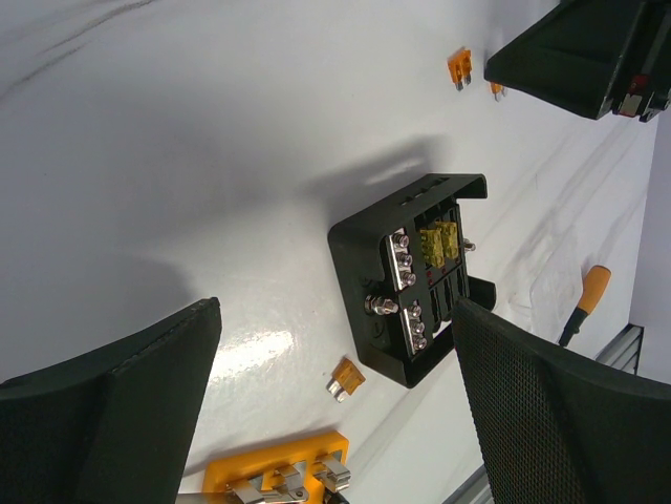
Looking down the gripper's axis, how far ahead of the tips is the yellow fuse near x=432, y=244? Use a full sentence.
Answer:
Measured along the approach axis, the fingertips are short of the yellow fuse near x=432, y=244 by 4.9 centimetres.
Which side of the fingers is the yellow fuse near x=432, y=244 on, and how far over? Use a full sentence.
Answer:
For the fingers to line up with the yellow fuse near x=432, y=244, the hand should shift 5.3 centimetres right.
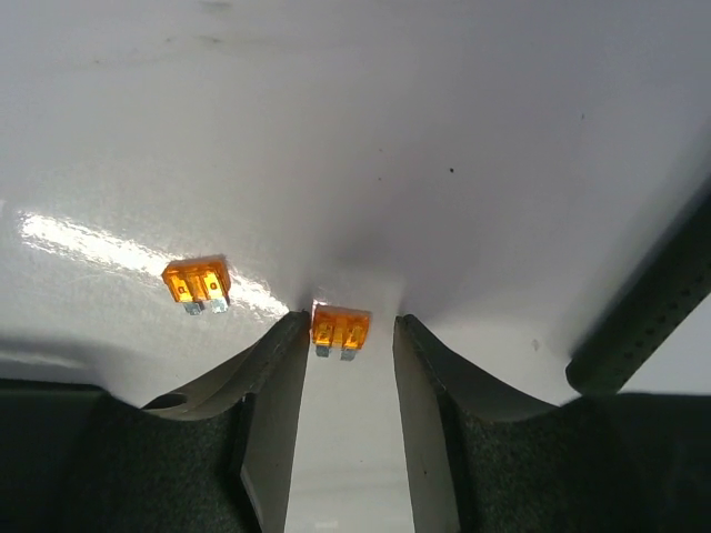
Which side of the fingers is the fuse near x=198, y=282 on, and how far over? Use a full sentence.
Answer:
For the fingers to line up with the fuse near x=198, y=282, the hand should shift 4.6 centimetres left.
